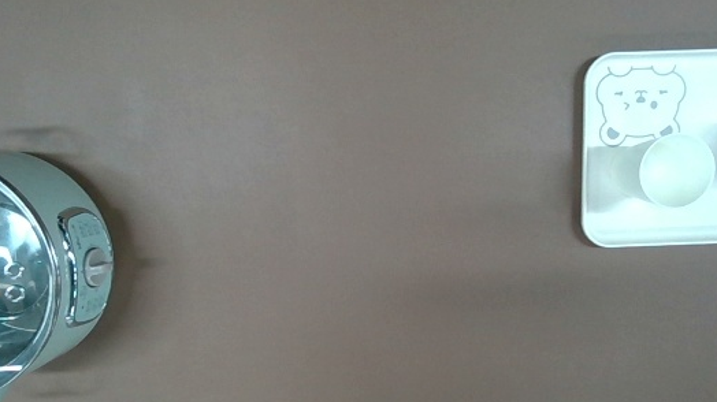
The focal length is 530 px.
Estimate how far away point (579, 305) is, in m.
0.638
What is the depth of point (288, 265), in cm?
63.1
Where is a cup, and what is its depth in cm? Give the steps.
Location: (668, 172)
Edge pixels: (656, 139), (675, 207)
Size in pixels = sqrt((675 - 656)^2 + (207 - 139)^2) = 71 px
True size ≈ 7.1 cm
Distance from the camera = focal length * true size / size in pixels = 530 * 7.1 / 71 = 53.0 cm
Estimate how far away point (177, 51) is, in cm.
59.9
